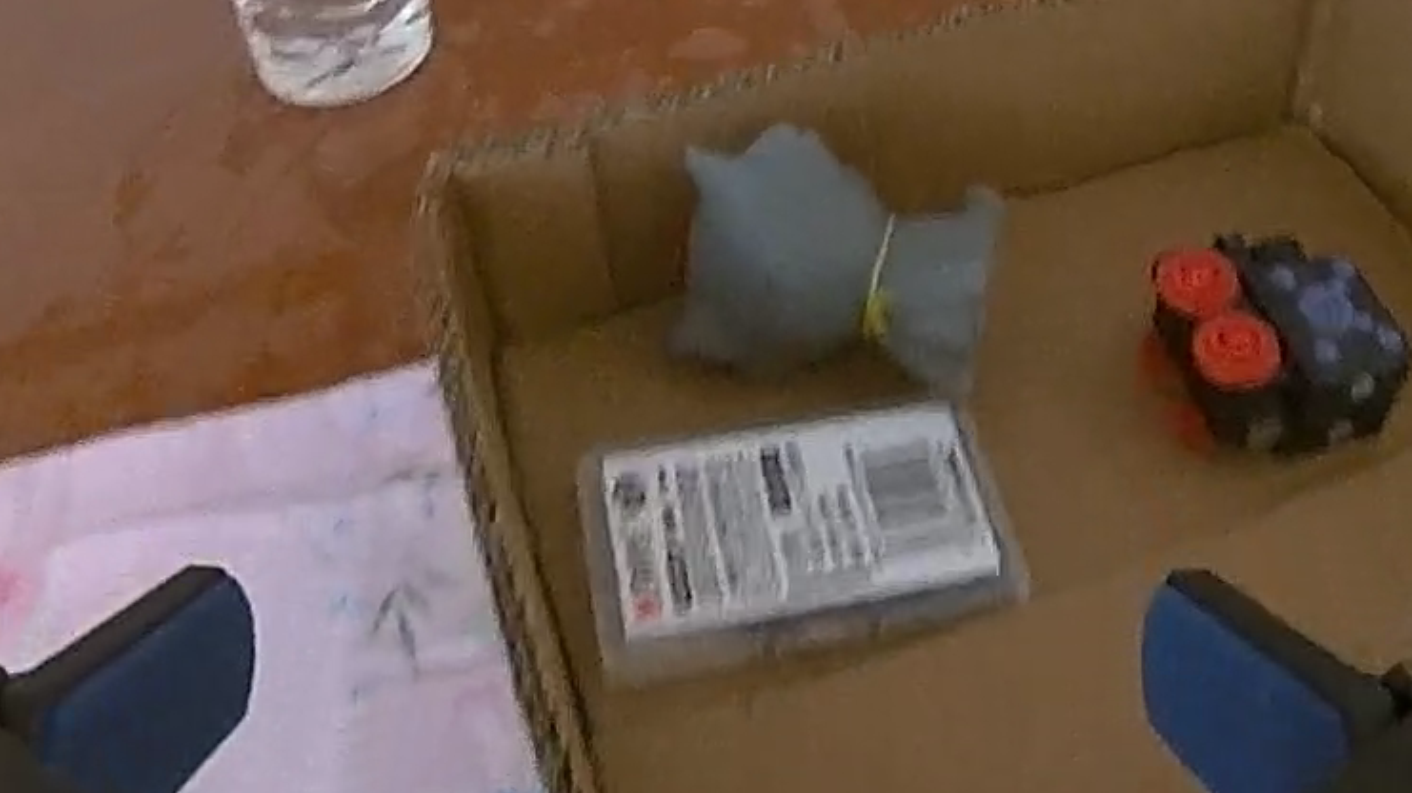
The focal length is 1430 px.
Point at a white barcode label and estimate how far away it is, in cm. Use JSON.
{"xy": [740, 528], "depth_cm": 29.1}
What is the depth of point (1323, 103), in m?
0.377
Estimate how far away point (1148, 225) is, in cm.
36.4
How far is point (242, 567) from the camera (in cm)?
31.7
